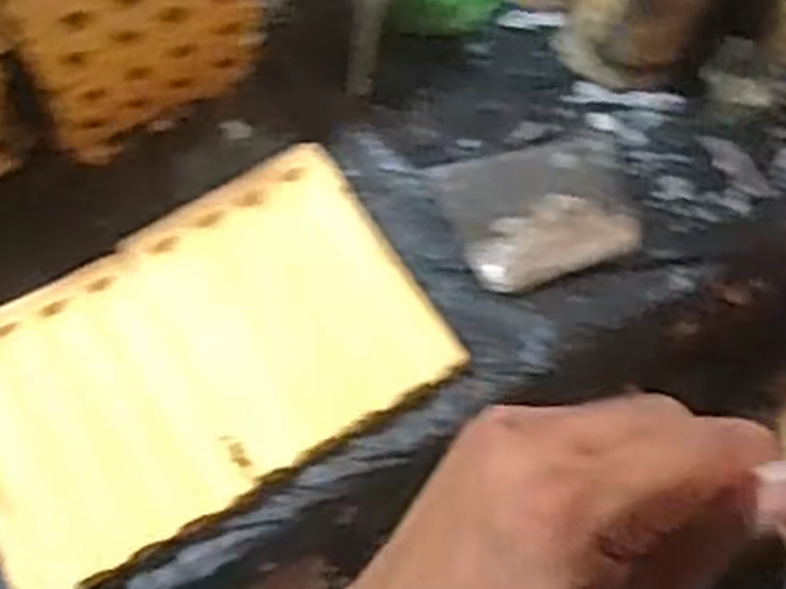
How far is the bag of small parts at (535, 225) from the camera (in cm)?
81.6
